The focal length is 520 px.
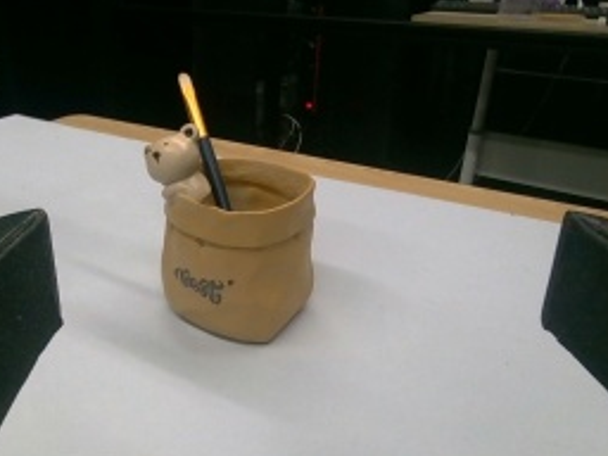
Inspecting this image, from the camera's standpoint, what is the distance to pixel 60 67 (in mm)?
1432

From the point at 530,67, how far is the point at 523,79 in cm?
4.0

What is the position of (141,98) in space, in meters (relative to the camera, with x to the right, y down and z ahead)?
(-0.507, -0.403, 1.558)

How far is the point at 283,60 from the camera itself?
78.14 inches

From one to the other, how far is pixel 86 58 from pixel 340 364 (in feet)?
5.009

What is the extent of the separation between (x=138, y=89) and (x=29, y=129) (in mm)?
1027

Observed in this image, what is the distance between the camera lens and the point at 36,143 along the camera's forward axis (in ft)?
1.784

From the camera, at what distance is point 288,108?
2022mm

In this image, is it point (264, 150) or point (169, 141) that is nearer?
point (169, 141)

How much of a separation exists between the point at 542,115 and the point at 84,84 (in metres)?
1.403

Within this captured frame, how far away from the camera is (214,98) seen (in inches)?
61.57

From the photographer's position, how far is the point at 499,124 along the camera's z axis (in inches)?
66.81

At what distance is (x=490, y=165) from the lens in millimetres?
1701

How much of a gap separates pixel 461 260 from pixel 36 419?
26.9cm

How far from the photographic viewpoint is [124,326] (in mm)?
277

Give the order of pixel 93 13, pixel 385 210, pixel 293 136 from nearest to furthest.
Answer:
pixel 385 210 < pixel 93 13 < pixel 293 136

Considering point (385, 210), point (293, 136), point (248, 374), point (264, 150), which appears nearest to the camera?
point (248, 374)

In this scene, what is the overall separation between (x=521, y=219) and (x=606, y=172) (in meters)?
1.368

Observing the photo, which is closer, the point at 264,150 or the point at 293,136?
the point at 264,150

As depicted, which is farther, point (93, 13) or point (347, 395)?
point (93, 13)

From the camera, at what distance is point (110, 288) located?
30.9 cm

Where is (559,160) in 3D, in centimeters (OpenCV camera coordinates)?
(76.4, -20.5, 162.0)

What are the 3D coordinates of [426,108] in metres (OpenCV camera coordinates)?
(0.431, -0.430, 1.879)
